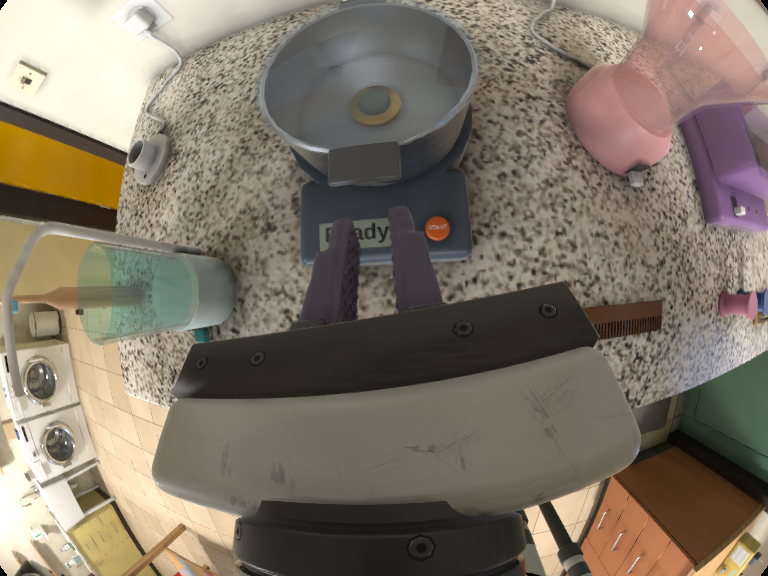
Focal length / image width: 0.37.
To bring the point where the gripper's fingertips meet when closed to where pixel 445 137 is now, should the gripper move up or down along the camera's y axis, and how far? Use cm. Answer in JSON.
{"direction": "up", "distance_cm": 6.8}

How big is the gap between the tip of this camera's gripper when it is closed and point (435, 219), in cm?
7.2

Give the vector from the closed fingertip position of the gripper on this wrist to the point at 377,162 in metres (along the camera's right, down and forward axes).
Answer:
(0.002, -0.035, -0.006)

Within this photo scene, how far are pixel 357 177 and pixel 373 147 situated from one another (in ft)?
0.07

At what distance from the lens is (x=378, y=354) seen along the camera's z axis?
0.198 feet

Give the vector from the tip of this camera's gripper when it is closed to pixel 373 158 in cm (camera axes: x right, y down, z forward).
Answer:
(0.0, -3.8, -0.6)

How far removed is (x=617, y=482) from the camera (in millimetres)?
825

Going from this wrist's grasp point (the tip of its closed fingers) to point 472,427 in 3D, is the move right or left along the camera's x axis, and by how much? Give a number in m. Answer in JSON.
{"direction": "right", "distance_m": 0.020}

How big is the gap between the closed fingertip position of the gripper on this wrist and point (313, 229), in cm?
9.1

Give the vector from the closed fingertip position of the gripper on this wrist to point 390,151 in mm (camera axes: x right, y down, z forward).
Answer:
(9, -42, -7)

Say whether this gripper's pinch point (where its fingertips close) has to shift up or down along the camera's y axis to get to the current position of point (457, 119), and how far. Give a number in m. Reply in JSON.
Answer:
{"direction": "up", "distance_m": 0.075}

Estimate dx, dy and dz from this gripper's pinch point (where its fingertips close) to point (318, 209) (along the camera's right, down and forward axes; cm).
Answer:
(-4.8, -3.2, 7.2)

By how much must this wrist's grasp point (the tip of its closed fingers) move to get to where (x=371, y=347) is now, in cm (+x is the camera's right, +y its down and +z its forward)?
(0.3, 4.5, -8.7)

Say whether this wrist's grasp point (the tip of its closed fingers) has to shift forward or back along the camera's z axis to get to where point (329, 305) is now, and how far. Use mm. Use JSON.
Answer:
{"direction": "back", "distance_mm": 54}

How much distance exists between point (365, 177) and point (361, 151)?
16 mm

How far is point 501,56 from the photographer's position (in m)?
0.24

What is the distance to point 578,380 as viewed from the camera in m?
0.04

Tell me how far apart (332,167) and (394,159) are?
34 millimetres

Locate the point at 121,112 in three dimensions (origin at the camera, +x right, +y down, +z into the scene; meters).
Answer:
(-0.598, -0.400, 0.362)

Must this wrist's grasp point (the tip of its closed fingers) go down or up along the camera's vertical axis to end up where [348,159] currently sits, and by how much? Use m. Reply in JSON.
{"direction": "up", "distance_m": 0.039}
